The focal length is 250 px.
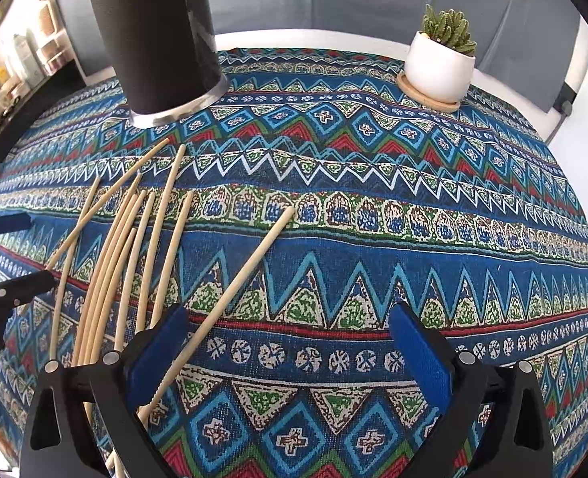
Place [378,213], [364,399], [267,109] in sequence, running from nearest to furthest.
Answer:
[364,399] → [378,213] → [267,109]

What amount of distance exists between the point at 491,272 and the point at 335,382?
4.80 inches

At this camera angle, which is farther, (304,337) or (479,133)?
(479,133)

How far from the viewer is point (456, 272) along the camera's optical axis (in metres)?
0.125

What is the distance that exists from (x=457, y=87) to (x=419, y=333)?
25.3 centimetres

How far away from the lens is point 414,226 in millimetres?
140

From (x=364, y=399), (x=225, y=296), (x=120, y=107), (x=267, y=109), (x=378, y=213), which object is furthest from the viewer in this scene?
(x=120, y=107)

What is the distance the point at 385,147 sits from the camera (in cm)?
17.2

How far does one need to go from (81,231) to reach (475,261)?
280 millimetres

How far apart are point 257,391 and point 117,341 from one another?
0.268 ft

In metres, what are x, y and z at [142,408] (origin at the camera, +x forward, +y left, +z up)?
(0.085, 0.075, -0.086)

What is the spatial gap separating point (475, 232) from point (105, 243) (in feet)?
0.826

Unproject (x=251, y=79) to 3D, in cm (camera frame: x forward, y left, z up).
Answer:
(22.6, 4.5, 17.4)

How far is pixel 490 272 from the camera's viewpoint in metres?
0.124

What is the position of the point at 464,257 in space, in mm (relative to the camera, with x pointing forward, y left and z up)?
(129, -108, -12)

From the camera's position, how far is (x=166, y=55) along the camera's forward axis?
0.460ft

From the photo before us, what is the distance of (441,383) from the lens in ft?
0.193

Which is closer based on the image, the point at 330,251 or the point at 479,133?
the point at 330,251

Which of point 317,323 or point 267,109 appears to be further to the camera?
point 267,109

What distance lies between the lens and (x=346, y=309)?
0.382 feet

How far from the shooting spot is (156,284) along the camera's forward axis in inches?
4.74

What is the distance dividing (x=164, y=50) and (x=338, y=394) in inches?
10.20

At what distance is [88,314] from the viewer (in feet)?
0.348
